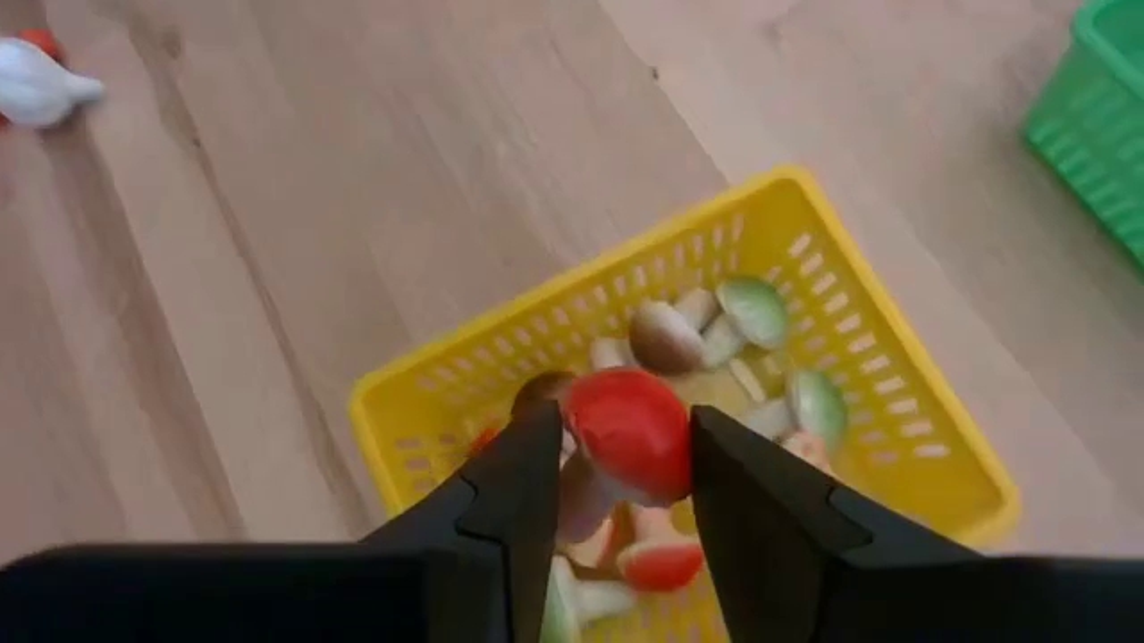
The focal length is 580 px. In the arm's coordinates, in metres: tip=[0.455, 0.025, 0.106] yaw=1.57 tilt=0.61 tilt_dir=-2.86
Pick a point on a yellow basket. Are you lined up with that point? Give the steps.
Yellow basket: pixel (858, 340)
Going straight down, the gripper lands at: (631, 425)
Error right in the image: about 0.061 m
Error up in the image: about 0.028 m
Image right, in the arm's axes = (cos(yaw), sin(yaw)) = (cos(1.57), sin(1.57)) = (0.001, 1.000)
Image up, in the arm's axes = (-sin(yaw), cos(yaw)) = (-1.000, 0.001)
Move = error right * image right + error up * image up = 0.061 * (0.001, 1.000) + 0.028 * (-1.000, 0.001) = (-0.028, 0.061) m
New position = tip + move = (0.455, 0.025) + (-0.028, 0.061) = (0.427, 0.086) m
Distance to move = sqrt((-0.028)^2 + 0.061^2) = 0.067 m
Lined up (within 0.02 m)? 0.067 >= 0.02, so no
